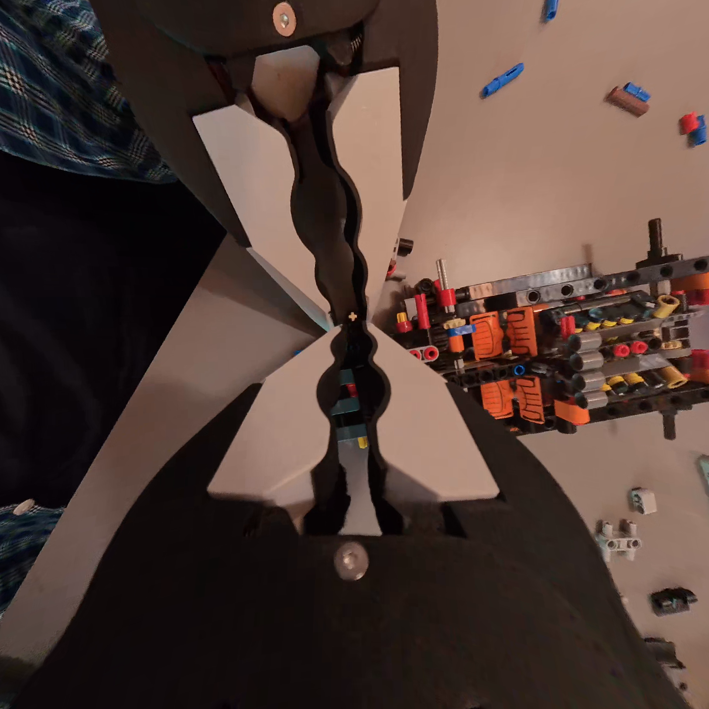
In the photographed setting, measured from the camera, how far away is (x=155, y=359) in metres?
0.168

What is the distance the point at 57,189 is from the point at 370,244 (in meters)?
0.179

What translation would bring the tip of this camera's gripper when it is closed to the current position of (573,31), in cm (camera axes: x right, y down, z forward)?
(12.4, -16.9, 1.7)

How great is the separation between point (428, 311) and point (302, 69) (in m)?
0.106

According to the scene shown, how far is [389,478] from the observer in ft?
0.231

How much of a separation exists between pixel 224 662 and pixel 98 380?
20.4 centimetres

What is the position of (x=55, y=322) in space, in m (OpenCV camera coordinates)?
(-0.161, -0.017, 0.160)

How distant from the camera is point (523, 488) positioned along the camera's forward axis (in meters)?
0.065

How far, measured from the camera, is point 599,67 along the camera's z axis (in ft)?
0.563

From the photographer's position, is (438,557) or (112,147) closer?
(438,557)

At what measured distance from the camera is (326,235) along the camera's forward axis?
0.169 m

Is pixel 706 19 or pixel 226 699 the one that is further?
pixel 706 19

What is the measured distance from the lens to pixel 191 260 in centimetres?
22.0

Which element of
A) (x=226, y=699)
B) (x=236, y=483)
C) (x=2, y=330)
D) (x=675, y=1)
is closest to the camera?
(x=226, y=699)

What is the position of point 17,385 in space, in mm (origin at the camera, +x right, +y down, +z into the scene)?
(-172, 16, 152)

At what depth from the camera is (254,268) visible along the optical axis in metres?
0.168

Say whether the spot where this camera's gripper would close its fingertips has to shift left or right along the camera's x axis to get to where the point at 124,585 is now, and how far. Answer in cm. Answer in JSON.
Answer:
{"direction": "left", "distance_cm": 3.9}

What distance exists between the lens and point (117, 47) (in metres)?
0.075

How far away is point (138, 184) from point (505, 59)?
24.1 centimetres

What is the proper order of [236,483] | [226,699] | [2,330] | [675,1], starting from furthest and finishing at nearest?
[675,1] → [2,330] → [236,483] → [226,699]

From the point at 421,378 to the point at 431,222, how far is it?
11.6 centimetres

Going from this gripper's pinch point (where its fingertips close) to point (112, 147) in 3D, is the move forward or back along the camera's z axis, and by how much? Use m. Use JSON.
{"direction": "forward", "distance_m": 0.047}

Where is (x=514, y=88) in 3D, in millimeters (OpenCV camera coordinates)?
(92, -152, 170)

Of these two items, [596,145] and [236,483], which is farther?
[596,145]

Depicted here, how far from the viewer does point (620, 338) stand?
14.5 cm

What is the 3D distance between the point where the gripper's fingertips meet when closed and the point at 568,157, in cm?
16.2

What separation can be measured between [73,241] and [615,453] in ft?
1.147
